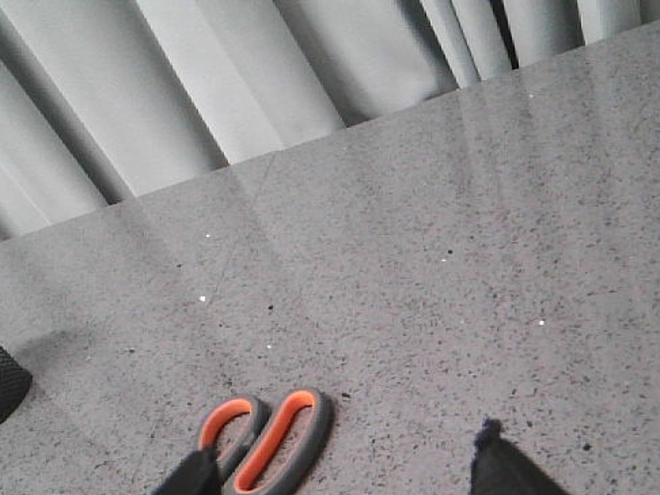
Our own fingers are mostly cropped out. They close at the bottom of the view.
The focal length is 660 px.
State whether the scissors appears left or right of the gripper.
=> Left
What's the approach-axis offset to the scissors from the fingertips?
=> 183 millimetres
